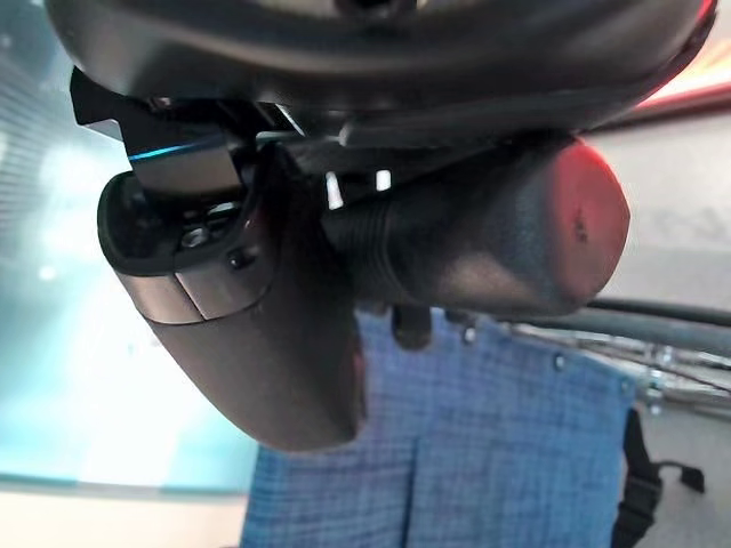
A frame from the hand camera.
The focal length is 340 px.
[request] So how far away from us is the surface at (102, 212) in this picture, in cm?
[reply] 6.4
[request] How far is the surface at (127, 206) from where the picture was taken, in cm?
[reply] 6.6
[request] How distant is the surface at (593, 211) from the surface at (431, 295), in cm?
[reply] 3.2
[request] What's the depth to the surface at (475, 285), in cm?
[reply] 6.4
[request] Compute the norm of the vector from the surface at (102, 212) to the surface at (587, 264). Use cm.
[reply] 8.8
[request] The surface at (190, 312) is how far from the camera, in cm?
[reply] 6.4
